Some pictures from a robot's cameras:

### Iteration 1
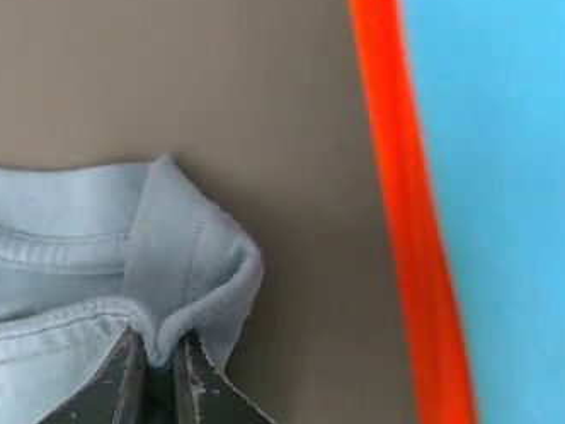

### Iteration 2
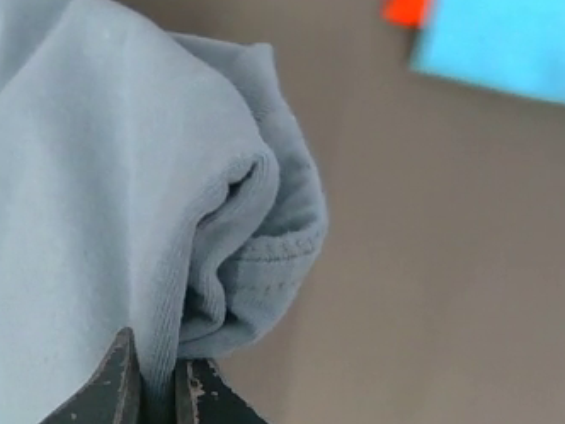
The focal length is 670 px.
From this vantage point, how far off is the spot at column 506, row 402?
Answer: 29.2 centimetres
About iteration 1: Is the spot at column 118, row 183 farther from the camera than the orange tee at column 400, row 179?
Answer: Yes
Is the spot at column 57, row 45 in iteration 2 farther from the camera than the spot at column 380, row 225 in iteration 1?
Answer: Yes
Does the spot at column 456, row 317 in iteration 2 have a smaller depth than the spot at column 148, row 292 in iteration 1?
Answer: No
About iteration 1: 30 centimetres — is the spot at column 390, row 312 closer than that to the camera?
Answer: Yes
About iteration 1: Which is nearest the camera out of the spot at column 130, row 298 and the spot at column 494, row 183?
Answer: The spot at column 494, row 183
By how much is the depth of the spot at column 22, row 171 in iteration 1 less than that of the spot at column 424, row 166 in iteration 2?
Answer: 9.4 centimetres
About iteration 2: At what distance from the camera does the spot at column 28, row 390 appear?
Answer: 18.2 centimetres
